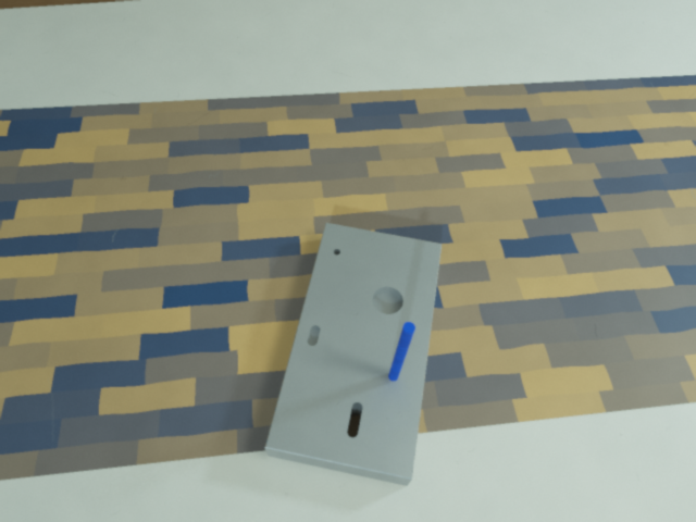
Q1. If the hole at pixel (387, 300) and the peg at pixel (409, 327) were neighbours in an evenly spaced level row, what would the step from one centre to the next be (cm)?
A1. ~4.4 centimeters

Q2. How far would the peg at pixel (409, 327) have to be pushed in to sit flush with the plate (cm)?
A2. ~6.1 centimeters

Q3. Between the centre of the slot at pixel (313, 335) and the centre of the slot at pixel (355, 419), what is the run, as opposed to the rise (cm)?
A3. ~5.0 centimeters

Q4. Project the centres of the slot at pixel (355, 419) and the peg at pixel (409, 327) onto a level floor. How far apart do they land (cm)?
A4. ~3.0 centimeters

